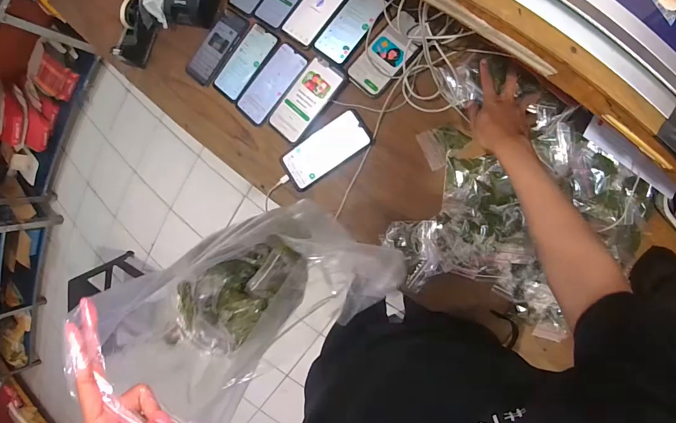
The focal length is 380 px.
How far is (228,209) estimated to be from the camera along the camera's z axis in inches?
67.47

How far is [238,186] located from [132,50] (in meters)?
0.96

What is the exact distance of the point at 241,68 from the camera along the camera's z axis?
729 millimetres

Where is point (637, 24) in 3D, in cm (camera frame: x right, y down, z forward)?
(24.0, -14.4, 20.9)

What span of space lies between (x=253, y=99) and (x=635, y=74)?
0.66m

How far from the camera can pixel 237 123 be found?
0.74 m

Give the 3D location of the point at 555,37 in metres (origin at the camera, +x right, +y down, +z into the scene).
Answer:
(0.174, -0.136, 0.247)

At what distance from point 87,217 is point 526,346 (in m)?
2.36

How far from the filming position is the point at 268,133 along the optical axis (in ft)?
2.42

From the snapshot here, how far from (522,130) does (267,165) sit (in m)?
0.47

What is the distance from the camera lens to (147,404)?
9.88 inches

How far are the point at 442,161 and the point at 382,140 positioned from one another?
114mm

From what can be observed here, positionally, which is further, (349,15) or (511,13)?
(349,15)

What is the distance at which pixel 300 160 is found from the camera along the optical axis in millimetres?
2620

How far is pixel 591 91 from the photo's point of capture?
26.3cm

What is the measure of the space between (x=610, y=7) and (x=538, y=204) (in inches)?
10.20

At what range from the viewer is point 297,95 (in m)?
0.70

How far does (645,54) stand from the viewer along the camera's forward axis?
216 millimetres

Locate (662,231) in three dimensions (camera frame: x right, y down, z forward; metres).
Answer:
(0.654, 0.067, 0.573)
